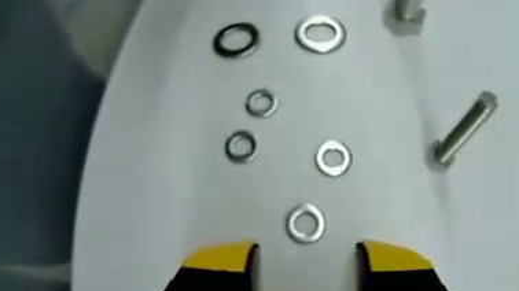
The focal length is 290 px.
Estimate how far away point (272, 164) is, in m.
0.152
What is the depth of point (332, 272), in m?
0.122
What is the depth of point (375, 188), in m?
0.141
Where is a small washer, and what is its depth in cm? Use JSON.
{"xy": [317, 21], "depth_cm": 20.3}
